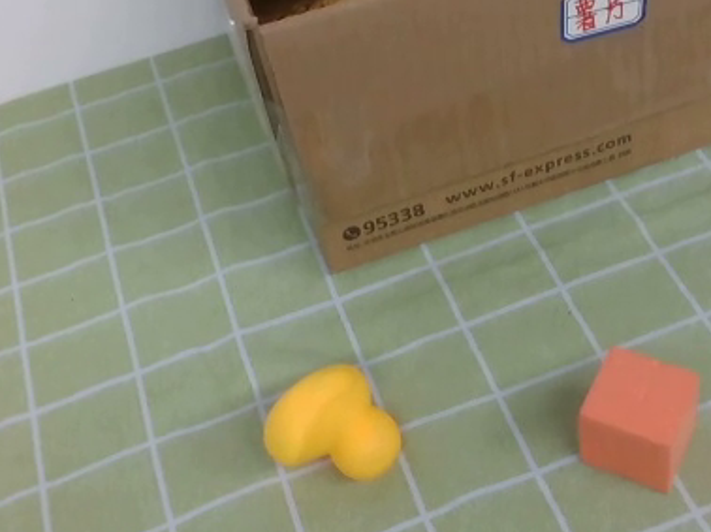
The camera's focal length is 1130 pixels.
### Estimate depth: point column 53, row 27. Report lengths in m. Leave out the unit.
0.657

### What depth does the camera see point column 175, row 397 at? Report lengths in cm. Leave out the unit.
52.2

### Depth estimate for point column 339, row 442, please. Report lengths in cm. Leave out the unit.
46.5

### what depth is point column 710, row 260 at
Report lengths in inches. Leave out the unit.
20.6

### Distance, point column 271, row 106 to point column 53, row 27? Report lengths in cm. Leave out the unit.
23.1

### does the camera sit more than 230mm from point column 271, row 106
yes

